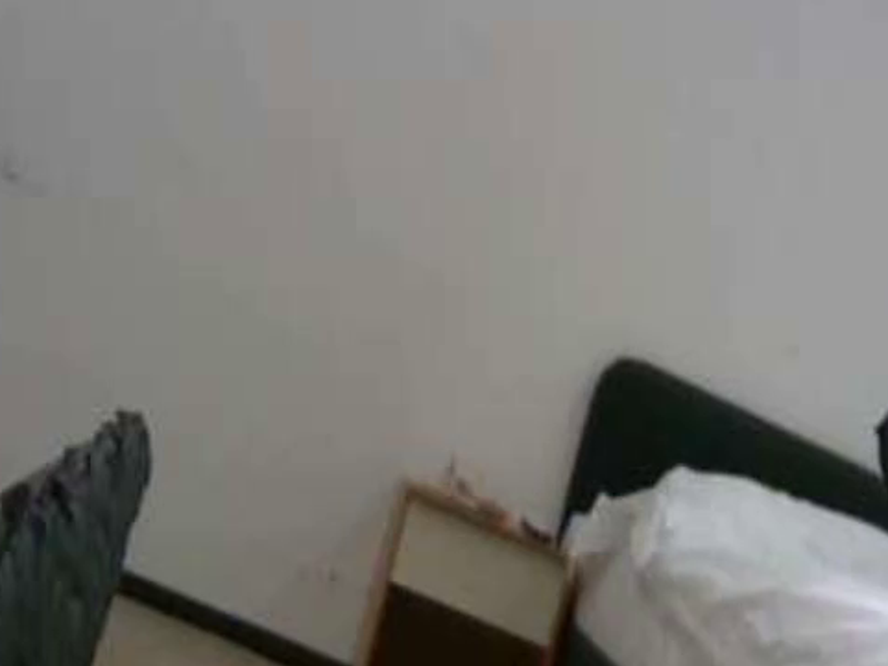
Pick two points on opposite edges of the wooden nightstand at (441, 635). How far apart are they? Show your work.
Real span ≈ 41.1 cm
Edges: (367, 616), (551, 665)
Span in pixels = √((551 - 367)² + (665 - 616)²) = 190 px
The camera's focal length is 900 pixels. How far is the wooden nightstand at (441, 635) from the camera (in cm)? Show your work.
Depth = focal length × real span / span in pixels = 900 × 41.1 / 190 = 194.7 cm
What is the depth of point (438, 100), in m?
2.188
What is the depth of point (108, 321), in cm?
214.0
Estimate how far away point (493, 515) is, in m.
1.983
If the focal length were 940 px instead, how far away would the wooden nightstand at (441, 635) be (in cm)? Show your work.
Depth = focal length × real span / span in pixels = 940 × 41.1 / 190 = 203.3 cm
